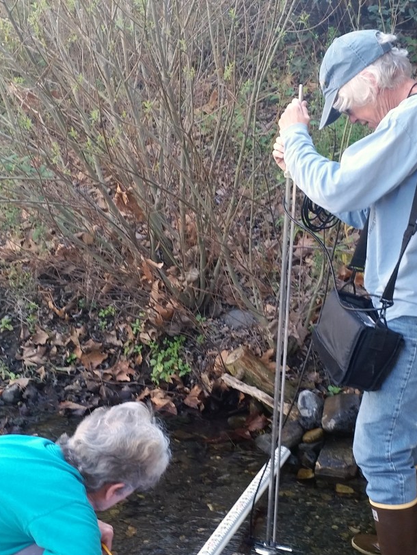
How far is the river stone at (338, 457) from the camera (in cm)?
411.3
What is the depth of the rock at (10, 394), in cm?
515.2
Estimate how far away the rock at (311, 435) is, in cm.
436.3
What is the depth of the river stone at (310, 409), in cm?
446.5
